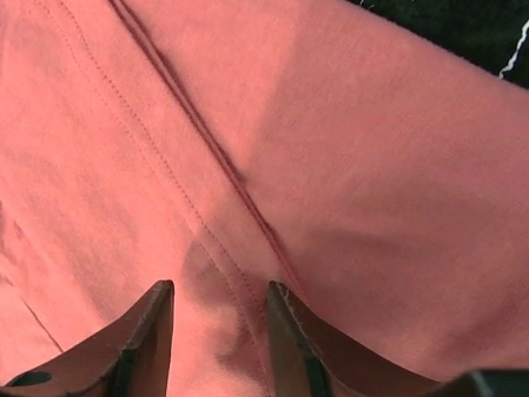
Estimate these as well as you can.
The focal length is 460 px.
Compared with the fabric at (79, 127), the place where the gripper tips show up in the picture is lower.
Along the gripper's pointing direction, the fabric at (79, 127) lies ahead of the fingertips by 5.5 cm.
